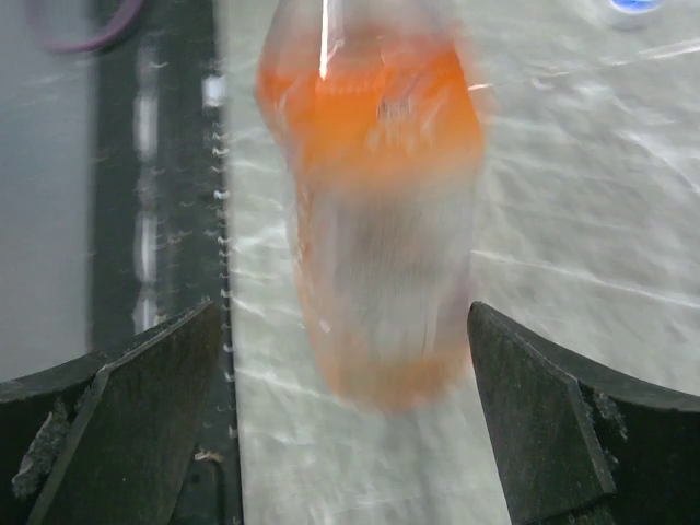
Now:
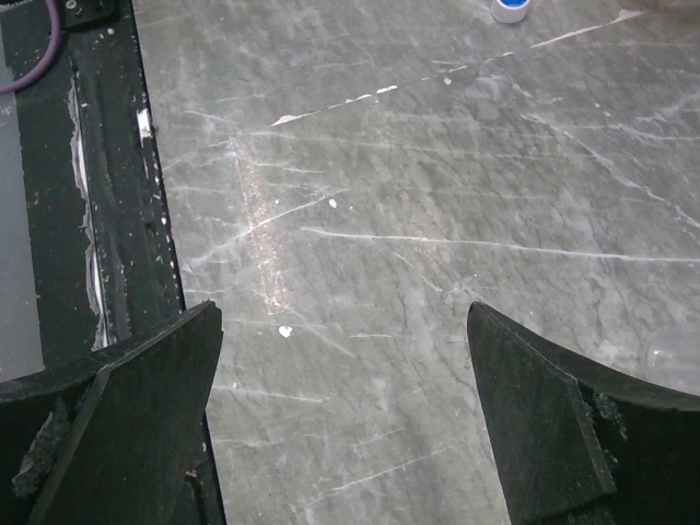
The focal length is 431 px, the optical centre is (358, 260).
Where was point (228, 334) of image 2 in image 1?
[271, 323]
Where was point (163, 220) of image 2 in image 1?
[217, 194]
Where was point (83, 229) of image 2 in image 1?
[136, 192]
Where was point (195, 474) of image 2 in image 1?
[219, 459]
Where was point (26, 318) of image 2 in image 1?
[75, 274]
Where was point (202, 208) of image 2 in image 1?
[260, 187]
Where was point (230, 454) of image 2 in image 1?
[256, 445]
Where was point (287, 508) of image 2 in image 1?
[307, 511]
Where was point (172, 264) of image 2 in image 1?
[220, 241]
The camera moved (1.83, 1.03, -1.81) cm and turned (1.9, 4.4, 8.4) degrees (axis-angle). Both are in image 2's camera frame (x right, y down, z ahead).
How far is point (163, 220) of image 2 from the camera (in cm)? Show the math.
Match in image 1: (217, 194)
Lens distortion: small
Without the rotation = (217, 194) rotated by (-1.9, -4.4, -8.4) degrees = (173, 231)
Disparity in y = 231 - 220 = 11 px
Pixels from centre = 231 - 260 = -29 px
Depth = (focal length * move down - pixels from centre * move ahead) / disparity = (431 * 1.03 - (-29) * (-1.81)) / 11 = (443.93 - 52.49) / 11 = 391.44 / 11 = 35.6 cm
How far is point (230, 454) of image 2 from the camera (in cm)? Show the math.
Match in image 1: (256, 445)
Lens distortion: small
Without the rotation = (256, 445) rotated by (-1.9, -4.4, -8.4) degrees = (249, 482)
Disparity in y = 482 - 454 = 28 px
Pixels from centre = 482 - 260 = 222 px
Depth = (focal length * move down - pixels from centre * move ahead) / disparity = (431 * 1.03 - 222 * (-1.81)) / 28 = (443.93 - (-401.82)) / 28 = 845.75 / 28 = 30.2 cm
